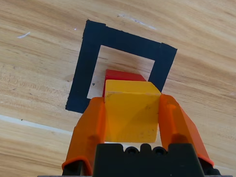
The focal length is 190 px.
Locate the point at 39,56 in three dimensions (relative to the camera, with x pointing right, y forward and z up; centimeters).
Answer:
(-8.4, 20.7, 3.4)

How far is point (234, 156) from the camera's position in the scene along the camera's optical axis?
9.96 inches

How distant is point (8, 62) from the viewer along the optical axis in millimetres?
208

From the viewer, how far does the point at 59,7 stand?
19.5 cm

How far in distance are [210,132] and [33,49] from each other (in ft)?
0.769

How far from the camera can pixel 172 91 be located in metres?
0.224

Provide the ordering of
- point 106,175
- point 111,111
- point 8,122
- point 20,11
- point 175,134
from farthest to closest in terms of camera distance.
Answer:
1. point 8,122
2. point 20,11
3. point 111,111
4. point 175,134
5. point 106,175

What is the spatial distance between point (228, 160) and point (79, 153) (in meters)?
0.245

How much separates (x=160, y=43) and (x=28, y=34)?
0.459 feet

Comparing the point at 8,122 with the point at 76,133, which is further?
the point at 8,122

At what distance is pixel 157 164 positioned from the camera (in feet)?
0.236

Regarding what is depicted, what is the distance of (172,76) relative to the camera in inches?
8.64

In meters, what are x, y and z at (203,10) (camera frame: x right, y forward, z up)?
(0.092, 0.202, 0.083)

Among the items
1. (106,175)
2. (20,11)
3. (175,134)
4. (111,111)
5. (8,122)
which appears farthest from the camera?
(8,122)

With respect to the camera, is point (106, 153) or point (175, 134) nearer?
point (106, 153)

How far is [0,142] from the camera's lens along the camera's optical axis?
0.762 feet

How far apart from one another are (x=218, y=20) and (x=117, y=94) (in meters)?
0.152

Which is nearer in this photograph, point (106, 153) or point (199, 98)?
point (106, 153)

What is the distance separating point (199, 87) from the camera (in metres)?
0.224

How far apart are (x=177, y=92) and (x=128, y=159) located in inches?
6.53

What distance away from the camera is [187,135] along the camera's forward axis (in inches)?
3.87

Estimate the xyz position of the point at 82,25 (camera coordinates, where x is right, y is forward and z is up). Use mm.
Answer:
(-37, 201, 66)

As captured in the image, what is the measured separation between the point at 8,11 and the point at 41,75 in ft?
0.230
